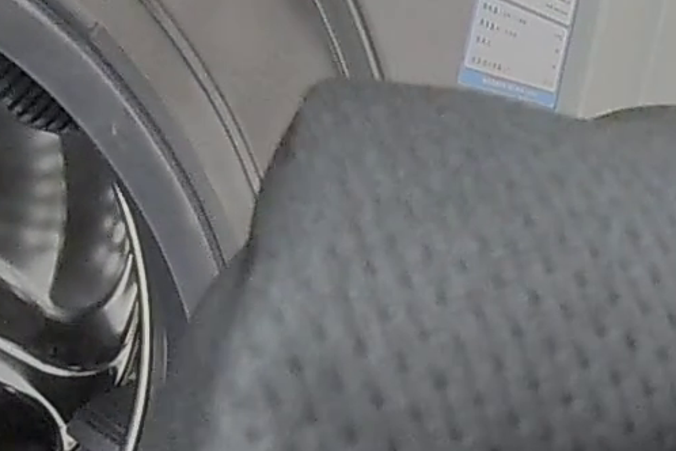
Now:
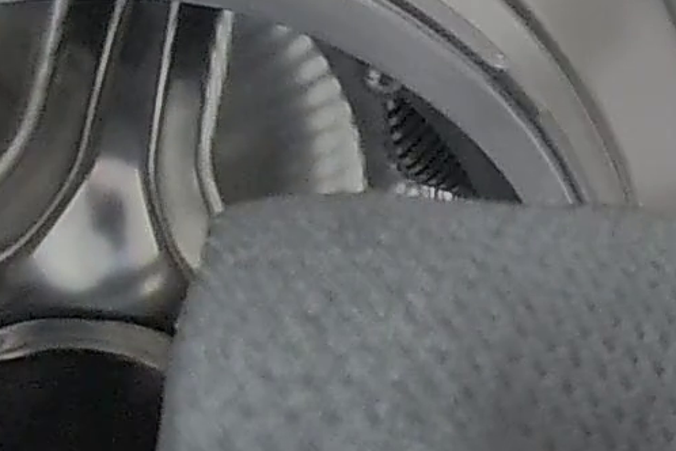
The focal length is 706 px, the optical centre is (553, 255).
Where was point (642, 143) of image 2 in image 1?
[234, 63]
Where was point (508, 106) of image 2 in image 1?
[59, 25]
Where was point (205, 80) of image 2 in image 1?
out of view
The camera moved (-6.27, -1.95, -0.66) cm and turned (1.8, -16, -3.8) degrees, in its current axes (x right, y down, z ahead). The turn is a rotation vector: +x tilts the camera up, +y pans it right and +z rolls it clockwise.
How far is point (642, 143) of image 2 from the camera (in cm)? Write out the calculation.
Same point in image 1: (234, 63)
Lens distortion: too large to triangulate
Depth by eye ≈ 22.4 cm
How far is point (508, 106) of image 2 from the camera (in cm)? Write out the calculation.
Same point in image 1: (59, 25)
Lens distortion: too large to triangulate
Depth by eye ≈ 18.9 cm
